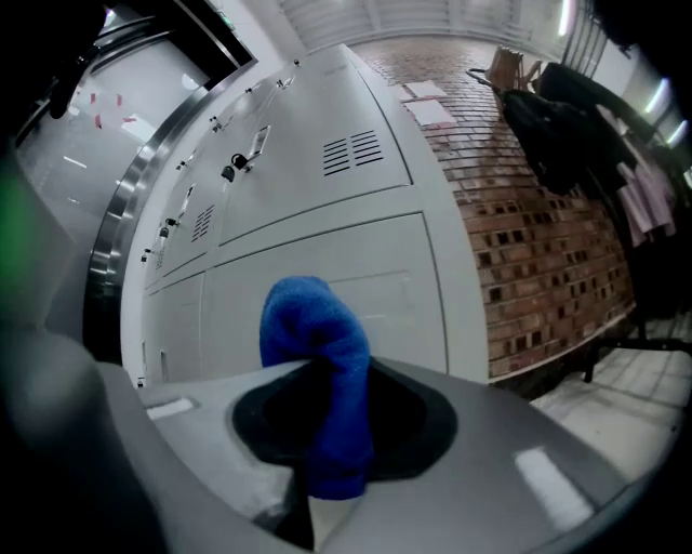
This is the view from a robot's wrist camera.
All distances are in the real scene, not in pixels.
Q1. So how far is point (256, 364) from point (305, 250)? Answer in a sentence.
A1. Point (305, 250) lies at a distance from point (256, 364) of about 12.5 centimeters.

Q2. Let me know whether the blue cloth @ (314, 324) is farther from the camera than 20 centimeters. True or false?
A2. False.

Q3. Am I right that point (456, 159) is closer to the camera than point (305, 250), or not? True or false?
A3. False.

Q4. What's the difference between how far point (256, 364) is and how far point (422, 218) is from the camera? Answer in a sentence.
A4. Point (256, 364) is farther from the camera than point (422, 218) by 2.0 centimeters.

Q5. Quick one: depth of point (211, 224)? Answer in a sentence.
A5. Point (211, 224) sits 22.6 centimeters from the camera.

